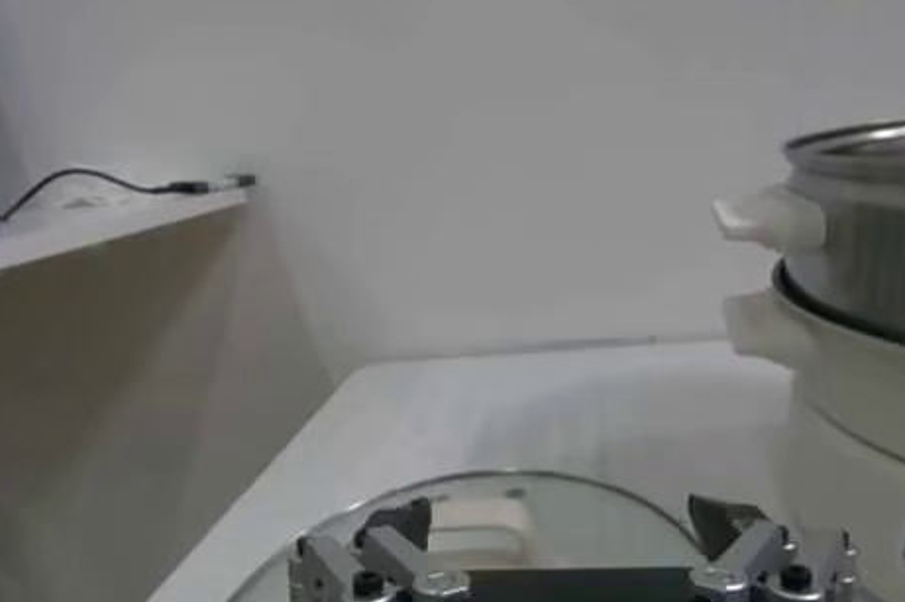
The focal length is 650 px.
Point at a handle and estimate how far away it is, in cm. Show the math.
Pixel: (778, 218)
Edge pixels: (723, 234), (820, 210)
Apparent size = sqrt((820 - 723)^2 + (234 - 210)^2) = 100 px
True size: about 4.4 cm
Depth = focal length * true size / apparent size = 650 * 4.4 / 100 = 28.6 cm
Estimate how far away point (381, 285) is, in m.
0.710
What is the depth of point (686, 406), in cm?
55.4
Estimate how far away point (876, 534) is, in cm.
30.3
